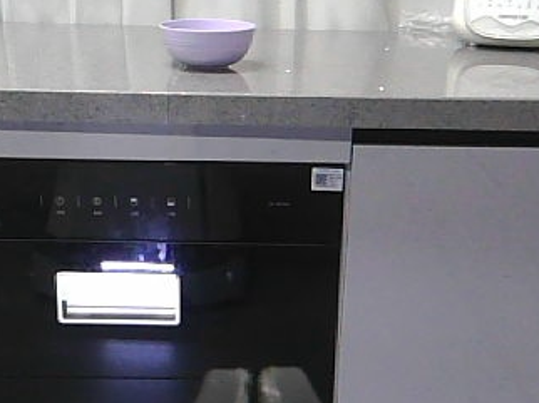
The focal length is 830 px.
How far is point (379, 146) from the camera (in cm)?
102.3
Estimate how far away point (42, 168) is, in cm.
103.6
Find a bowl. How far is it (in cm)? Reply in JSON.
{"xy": [200, 40], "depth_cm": 108.4}
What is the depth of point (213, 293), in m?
1.099
